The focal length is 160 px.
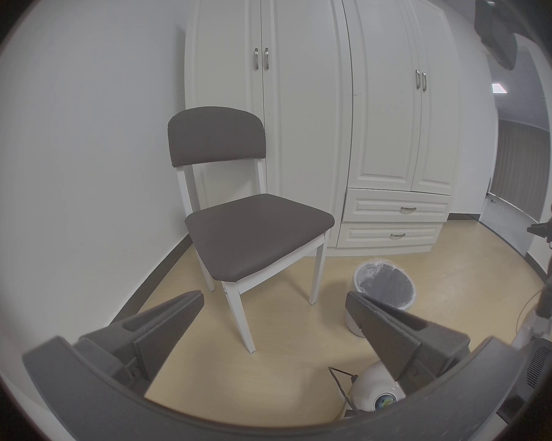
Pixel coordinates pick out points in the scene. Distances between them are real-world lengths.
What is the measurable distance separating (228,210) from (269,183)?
1.022 feet

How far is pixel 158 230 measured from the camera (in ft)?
2.481

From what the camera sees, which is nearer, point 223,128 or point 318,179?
point 223,128

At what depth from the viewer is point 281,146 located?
0.678 meters

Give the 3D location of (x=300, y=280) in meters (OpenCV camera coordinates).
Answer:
(0.130, 0.316, 0.798)

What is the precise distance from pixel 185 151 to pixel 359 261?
3.431 feet

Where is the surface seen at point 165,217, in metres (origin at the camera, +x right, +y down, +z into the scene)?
(-0.653, -0.012, 0.817)

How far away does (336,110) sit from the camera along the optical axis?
1.904ft

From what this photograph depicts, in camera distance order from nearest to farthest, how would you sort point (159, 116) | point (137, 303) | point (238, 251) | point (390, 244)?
point (238, 251)
point (137, 303)
point (159, 116)
point (390, 244)

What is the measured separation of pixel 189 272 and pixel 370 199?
1087 mm

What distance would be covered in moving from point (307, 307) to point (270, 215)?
46.6 centimetres

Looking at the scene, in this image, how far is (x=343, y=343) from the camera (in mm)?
484

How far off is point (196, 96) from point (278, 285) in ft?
3.374

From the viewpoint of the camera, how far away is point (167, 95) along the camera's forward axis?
65.6cm

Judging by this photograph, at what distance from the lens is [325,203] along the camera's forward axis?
788mm

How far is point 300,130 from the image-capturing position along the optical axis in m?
0.638

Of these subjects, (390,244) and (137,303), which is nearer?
(137,303)

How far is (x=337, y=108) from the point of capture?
1.890 feet

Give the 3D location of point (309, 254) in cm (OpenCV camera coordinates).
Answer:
(21.0, 21.5, 96.1)

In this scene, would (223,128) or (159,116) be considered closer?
(223,128)

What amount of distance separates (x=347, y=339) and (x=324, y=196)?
0.647 metres

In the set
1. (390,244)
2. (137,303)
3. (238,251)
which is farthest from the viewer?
(390,244)

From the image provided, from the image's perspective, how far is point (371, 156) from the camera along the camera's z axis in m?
0.658
